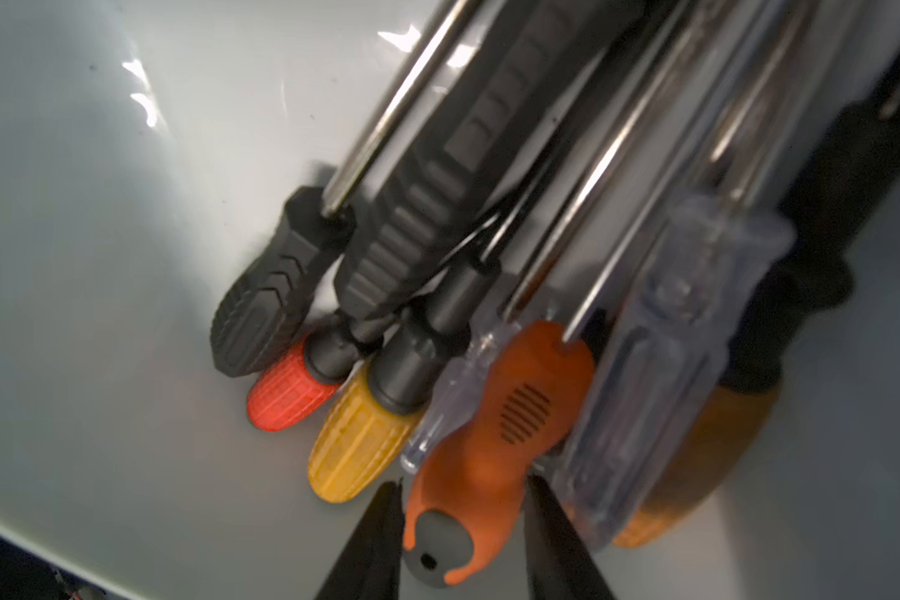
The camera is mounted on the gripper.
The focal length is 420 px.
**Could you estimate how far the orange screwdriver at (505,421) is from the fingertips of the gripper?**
2.3 centimeters.

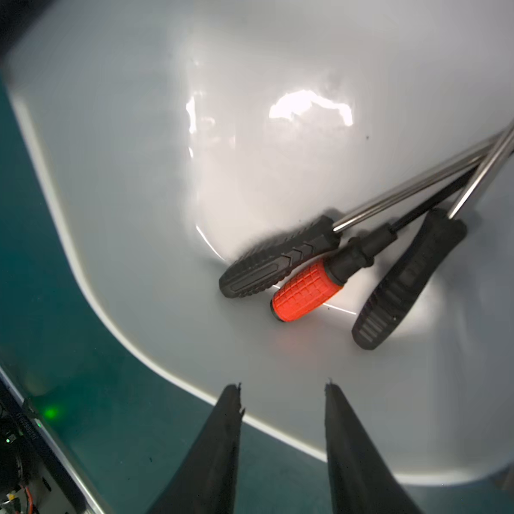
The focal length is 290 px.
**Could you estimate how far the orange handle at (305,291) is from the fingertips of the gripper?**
5.7 centimeters.

